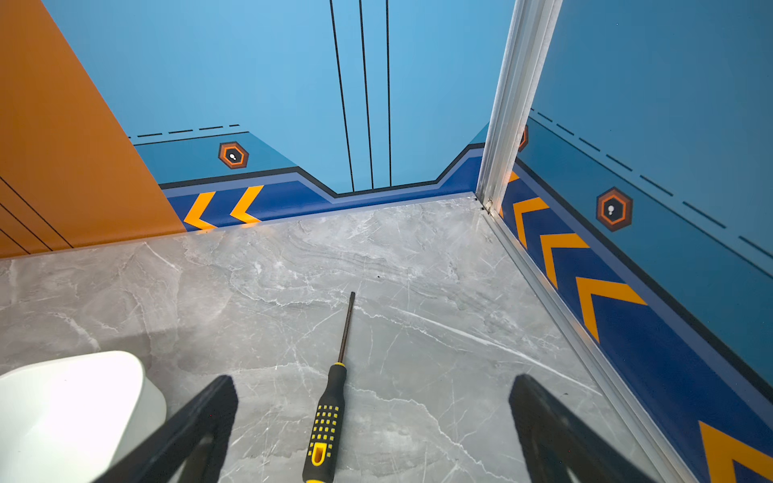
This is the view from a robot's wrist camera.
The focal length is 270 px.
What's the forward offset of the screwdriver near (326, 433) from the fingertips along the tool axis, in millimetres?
about 77 millimetres

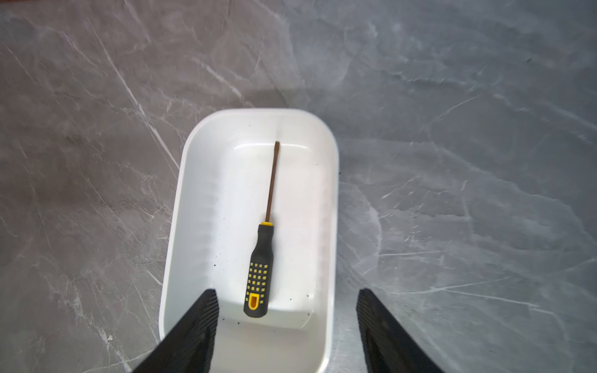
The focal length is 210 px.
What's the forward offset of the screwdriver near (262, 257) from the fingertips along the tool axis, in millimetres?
about 114 millimetres

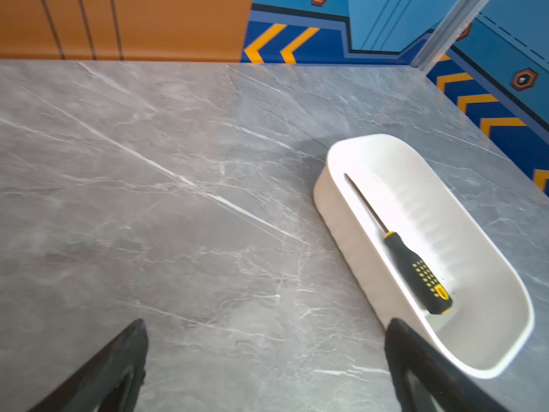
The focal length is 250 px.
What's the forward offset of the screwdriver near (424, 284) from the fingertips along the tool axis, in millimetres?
about 145 millimetres

